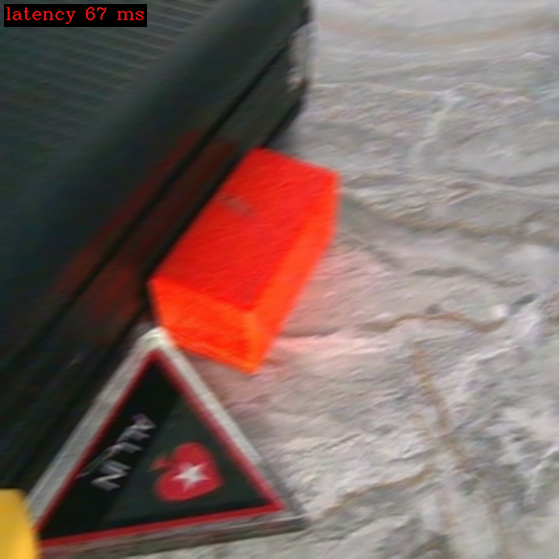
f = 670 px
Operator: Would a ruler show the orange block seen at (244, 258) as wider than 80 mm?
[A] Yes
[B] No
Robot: B
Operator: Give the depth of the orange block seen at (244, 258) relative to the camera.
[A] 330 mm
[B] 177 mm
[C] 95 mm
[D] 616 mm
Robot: B
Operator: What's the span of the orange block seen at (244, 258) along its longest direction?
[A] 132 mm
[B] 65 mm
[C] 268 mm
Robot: B
